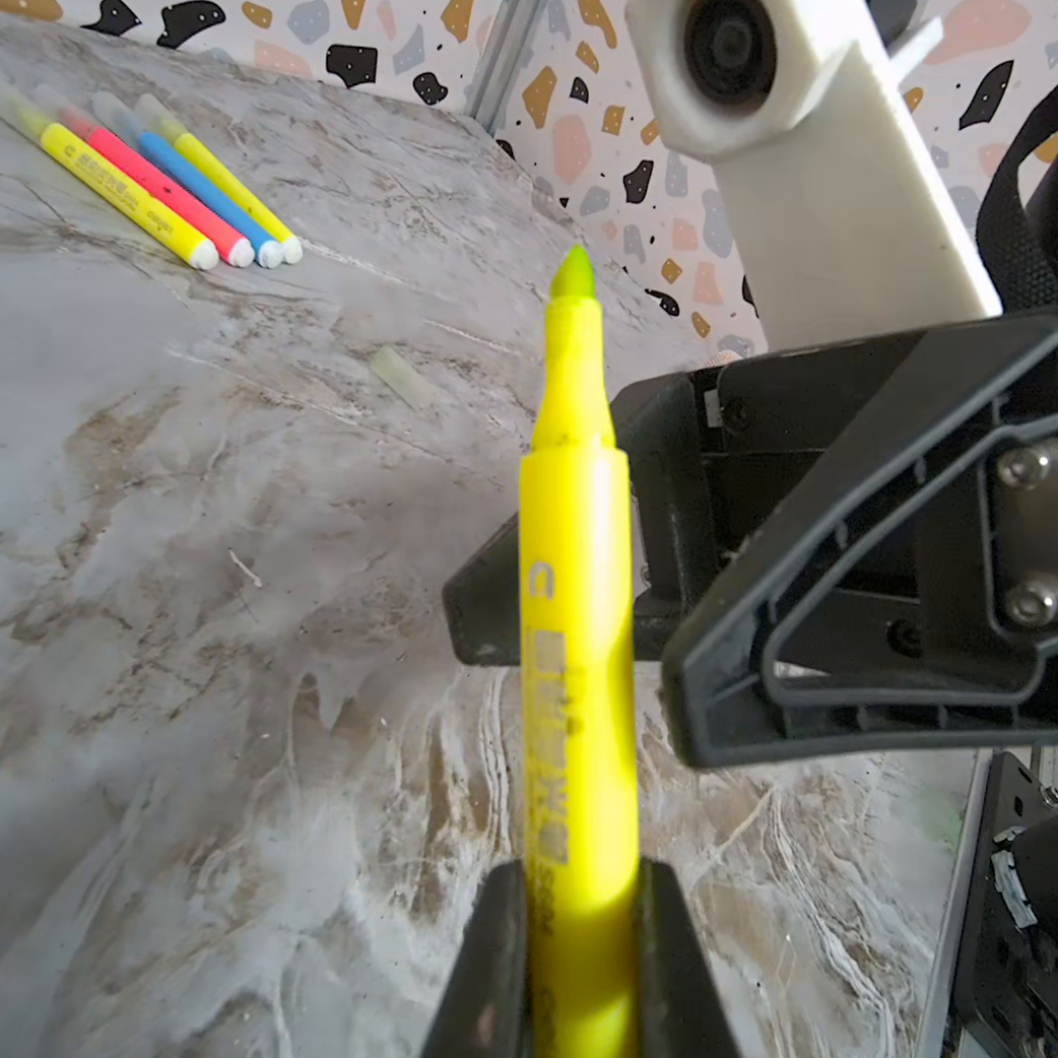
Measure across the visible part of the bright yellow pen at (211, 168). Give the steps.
Physical span ≈ 13.6 cm
Edges: (140, 97), (300, 258)
Span in pixels = √((300 − 140)² + (258 − 97)²) = 227 px
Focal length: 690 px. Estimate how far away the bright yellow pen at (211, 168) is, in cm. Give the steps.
Distance = focal length × physical span / span in pixels = 690 × 13.6 / 227 = 41.3 cm
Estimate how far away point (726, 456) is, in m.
0.165
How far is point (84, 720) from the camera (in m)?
0.205
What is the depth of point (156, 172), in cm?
36.7
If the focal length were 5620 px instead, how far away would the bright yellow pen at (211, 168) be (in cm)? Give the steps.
Distance = focal length × physical span / span in pixels = 5620 × 13.6 / 227 = 336.7 cm
